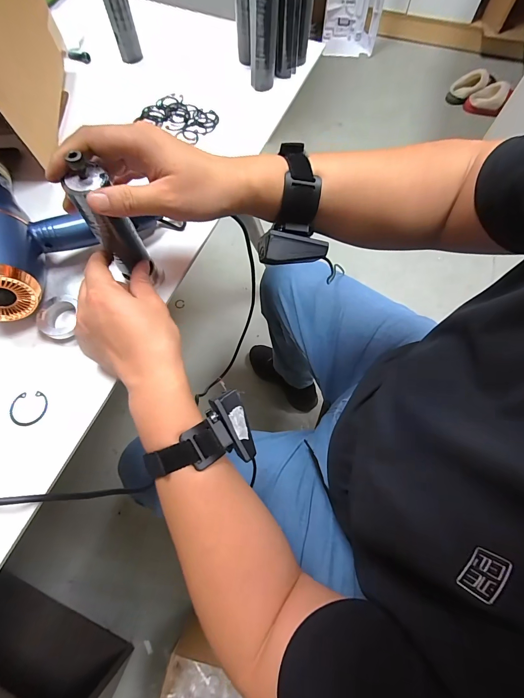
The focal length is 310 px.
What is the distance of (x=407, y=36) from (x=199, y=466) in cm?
259.6

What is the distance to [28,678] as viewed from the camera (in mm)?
724

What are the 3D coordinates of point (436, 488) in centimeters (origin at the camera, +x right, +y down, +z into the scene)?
(12.0, 9.6, 21.0)

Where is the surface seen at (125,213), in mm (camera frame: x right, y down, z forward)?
(-111, -108, 258)

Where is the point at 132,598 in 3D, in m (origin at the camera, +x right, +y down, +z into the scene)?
(-0.340, 0.656, 0.793)

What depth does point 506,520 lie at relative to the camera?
0.158 meters

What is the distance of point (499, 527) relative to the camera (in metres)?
0.159

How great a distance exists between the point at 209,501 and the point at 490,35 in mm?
2555

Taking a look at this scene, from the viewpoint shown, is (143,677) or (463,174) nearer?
(463,174)

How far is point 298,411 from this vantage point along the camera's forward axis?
1036mm

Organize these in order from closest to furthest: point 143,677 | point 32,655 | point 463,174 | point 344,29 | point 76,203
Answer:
point 76,203, point 463,174, point 32,655, point 143,677, point 344,29

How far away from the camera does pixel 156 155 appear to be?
24.8cm

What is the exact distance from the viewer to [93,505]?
34.39 inches

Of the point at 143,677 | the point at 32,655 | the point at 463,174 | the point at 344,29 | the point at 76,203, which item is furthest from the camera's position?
the point at 344,29

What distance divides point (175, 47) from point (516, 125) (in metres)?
1.161

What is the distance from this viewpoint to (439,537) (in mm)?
187

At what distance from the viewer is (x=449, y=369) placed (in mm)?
296

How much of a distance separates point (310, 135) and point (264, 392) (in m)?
1.389

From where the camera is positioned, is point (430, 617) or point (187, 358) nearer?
point (430, 617)

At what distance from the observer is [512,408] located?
20.7cm

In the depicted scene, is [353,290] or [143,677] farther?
[143,677]

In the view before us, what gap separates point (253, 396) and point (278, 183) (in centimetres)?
81.9

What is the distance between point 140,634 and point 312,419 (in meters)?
0.744
